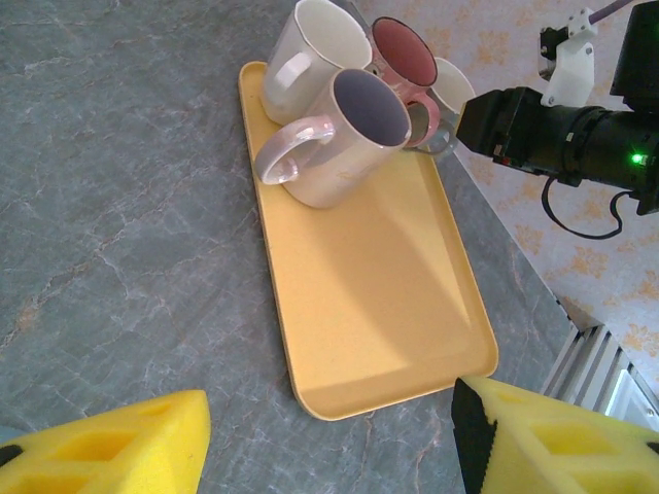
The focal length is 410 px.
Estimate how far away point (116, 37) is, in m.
0.385
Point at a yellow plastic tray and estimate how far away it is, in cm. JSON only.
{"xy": [383, 318], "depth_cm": 41.5}
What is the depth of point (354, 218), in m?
0.449
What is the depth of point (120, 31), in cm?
39.0
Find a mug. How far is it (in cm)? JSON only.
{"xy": [333, 149], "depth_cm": 34.5}
